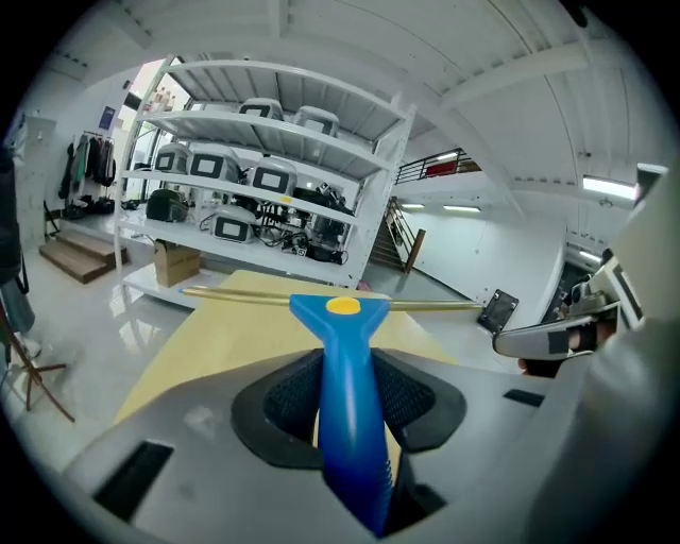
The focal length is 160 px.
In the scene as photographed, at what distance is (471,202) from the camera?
3.642 metres

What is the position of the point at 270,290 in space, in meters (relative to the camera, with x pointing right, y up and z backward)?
(-0.210, -0.055, -0.442)

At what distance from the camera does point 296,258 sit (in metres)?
1.201

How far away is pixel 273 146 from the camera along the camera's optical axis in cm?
108.3

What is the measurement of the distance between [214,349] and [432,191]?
5.277m

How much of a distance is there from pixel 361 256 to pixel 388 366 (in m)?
1.081

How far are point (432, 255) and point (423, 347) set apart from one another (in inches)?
207.26

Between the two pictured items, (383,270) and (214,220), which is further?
(383,270)

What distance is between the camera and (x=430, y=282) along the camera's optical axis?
439.6 centimetres

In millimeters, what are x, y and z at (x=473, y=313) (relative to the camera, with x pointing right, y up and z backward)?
(3310, -1080, -3383)

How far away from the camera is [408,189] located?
4949 millimetres

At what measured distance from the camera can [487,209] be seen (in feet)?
11.000

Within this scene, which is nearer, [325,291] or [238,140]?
[325,291]

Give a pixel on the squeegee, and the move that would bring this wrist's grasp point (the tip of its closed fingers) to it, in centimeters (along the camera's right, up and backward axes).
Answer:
(350, 362), offset (-0.4, 0.2, 2.6)

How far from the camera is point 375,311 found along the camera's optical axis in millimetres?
119

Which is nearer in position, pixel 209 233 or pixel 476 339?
pixel 209 233

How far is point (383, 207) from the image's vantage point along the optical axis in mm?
1028

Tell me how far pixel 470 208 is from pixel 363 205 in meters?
4.009
